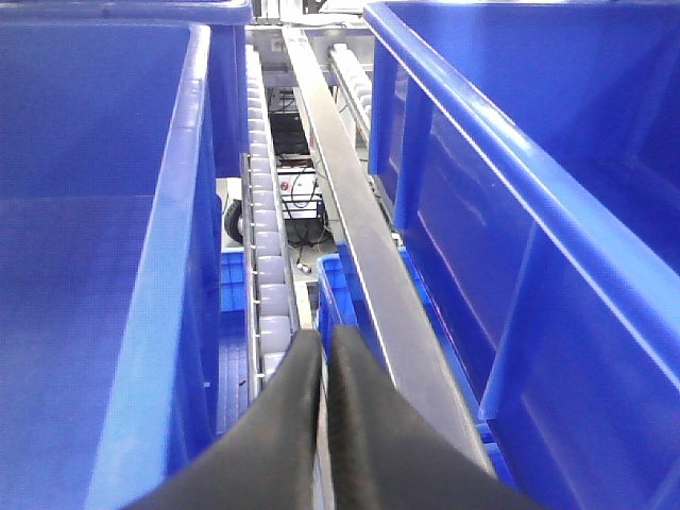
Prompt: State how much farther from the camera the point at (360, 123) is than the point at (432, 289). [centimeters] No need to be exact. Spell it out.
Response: Thirty-two centimetres.

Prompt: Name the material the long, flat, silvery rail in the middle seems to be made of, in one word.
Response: Metal

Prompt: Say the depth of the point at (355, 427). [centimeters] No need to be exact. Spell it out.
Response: Eight centimetres.

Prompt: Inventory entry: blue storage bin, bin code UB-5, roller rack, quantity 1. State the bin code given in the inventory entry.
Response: Bin code UB-5

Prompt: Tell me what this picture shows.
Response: A gripper's view down onto blue bins on either side of a metal rail and a row of pale rollers, with some cables and equipment in the background.

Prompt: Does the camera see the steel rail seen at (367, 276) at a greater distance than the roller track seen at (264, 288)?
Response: No.

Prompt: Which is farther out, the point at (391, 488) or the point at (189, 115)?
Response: The point at (189, 115).

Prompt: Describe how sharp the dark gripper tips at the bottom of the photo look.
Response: The dark gripper tips look blurred and out of focus.

